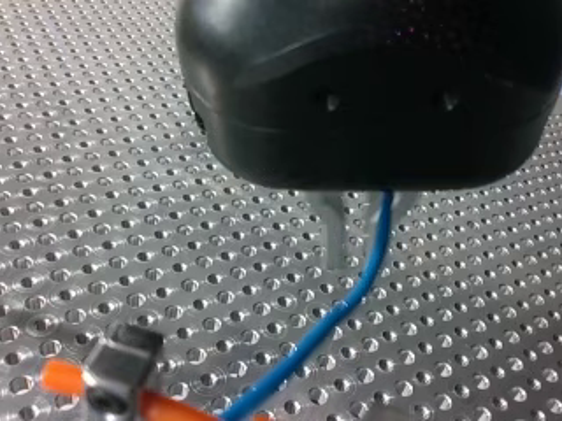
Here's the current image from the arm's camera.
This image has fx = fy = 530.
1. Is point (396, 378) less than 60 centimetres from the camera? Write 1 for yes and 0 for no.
1
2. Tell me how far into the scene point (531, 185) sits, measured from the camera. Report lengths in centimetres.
~44.4 centimetres.
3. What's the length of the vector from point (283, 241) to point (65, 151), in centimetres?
~15.4 centimetres.
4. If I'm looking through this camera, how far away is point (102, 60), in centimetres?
~46.8 centimetres.
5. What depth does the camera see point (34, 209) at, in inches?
~12.5 inches.
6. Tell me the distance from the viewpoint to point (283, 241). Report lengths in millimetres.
~331 millimetres.
